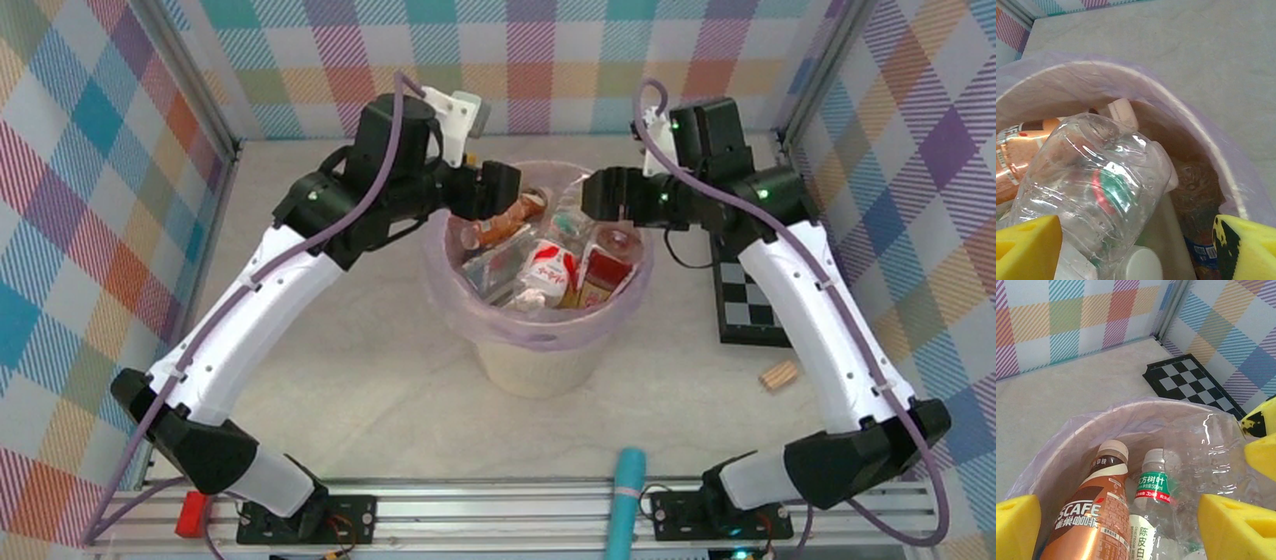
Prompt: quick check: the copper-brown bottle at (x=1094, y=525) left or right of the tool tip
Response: Left

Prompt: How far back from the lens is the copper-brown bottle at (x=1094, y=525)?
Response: About 14.9 centimetres

